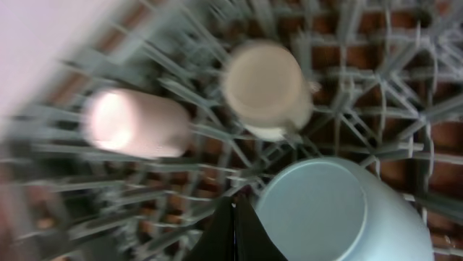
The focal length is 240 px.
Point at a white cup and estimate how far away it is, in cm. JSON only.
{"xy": [135, 122], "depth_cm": 20.2}
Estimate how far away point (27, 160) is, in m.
0.284
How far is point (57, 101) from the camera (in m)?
0.287
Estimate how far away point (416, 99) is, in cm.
20.9
